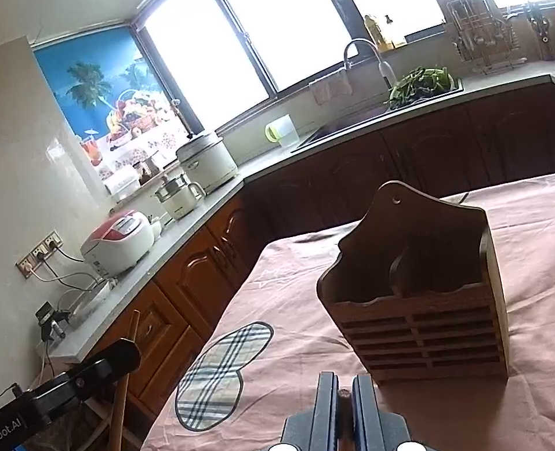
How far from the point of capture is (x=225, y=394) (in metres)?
0.452

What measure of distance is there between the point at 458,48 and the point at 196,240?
1.423 meters

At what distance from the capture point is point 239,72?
227.9 cm

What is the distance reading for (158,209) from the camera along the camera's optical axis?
5.845 ft

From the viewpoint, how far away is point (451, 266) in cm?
27.9

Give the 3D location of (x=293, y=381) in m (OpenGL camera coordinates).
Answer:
(0.015, -0.189, -0.407)

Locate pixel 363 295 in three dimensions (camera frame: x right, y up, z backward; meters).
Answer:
(0.082, -0.067, -0.330)

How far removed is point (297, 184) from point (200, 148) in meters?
0.590

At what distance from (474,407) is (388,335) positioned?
104 mm

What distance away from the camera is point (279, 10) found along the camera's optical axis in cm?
196.5

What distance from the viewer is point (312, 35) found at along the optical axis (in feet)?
6.480

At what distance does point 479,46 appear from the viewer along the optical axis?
1.284 meters

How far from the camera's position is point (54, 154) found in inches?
61.16

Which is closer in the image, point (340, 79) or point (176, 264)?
point (176, 264)

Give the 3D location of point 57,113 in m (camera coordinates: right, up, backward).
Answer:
(-1.201, 0.652, -1.604)

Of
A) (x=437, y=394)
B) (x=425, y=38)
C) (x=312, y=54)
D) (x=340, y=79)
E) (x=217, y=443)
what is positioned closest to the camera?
(x=437, y=394)

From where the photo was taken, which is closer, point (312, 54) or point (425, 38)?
point (425, 38)

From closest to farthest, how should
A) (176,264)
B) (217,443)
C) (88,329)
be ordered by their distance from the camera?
(217,443)
(88,329)
(176,264)

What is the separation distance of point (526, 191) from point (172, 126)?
2372 millimetres

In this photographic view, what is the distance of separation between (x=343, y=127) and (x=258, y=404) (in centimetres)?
145.7

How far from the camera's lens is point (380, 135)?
1359 millimetres

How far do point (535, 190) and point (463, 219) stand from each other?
0.343m

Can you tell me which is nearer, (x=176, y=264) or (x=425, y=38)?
(x=176, y=264)
